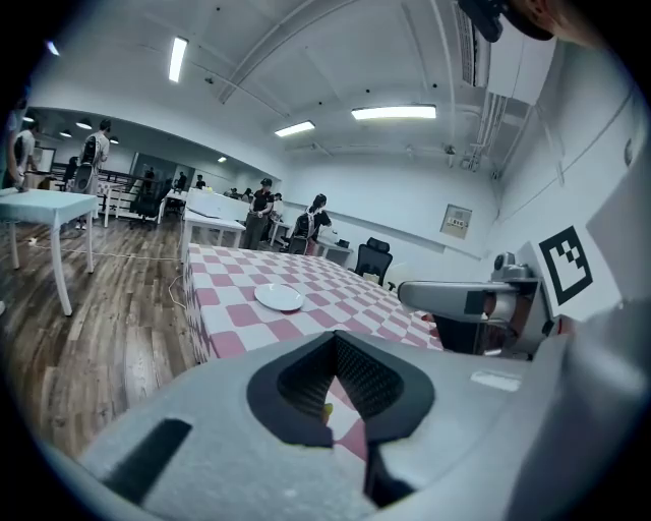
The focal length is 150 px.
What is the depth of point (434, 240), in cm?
245.6
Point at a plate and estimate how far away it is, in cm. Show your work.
Location: (277, 298)
Opposite edges: (254, 291), (302, 303)
Size in the image = √((302 - 254)² + (303 - 291)²) = 49 px
Real size ≈ 15.2 cm
Distance from the camera = focal length × real size / size in the image = 150 × 15.2 / 49 = 46.5 cm
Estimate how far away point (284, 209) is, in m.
4.933
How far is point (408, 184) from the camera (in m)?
2.745
